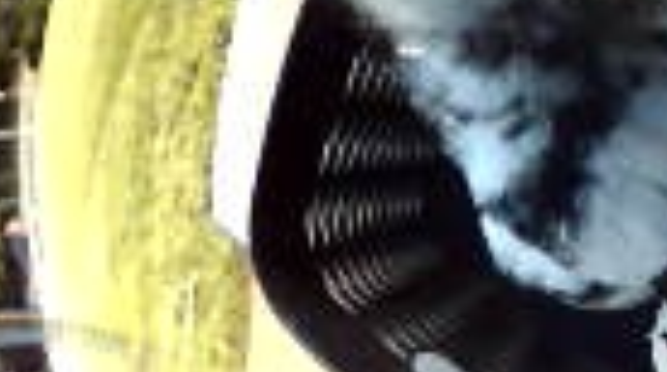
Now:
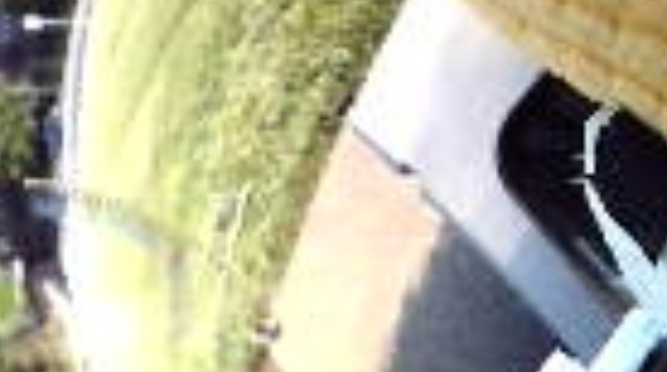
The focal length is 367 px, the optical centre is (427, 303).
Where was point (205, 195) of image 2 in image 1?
[160, 290]
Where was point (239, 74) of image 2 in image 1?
[163, 165]
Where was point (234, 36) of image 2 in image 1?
[152, 127]
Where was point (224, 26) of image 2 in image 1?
[142, 118]
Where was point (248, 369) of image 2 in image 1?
out of view
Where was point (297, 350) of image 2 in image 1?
out of view
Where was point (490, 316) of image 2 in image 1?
hidden
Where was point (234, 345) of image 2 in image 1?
out of view
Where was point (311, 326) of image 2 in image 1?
out of view
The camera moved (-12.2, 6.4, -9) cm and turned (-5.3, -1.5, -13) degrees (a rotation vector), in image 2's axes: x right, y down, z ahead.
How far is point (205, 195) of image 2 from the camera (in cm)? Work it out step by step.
In image 1: (160, 290)
Lens distortion: too large to triangulate
Depth by eye ≈ 210.4 cm
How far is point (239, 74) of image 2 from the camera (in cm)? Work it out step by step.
In image 1: (163, 165)
Lens distortion: too large to triangulate
Depth by eye ≈ 161.0 cm
